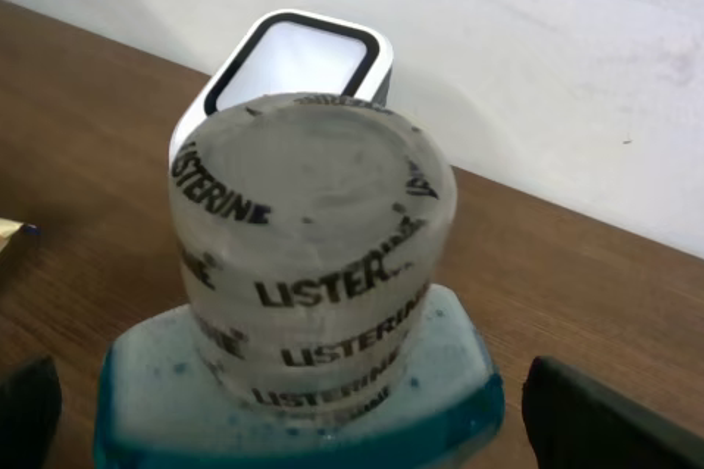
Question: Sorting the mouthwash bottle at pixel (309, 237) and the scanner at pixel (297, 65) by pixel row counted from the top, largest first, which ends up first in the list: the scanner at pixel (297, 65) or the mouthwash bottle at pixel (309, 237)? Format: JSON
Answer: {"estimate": "the mouthwash bottle"}

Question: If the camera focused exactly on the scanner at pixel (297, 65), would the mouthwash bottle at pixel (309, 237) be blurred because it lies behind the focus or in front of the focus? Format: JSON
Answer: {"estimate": "in front of the focus"}

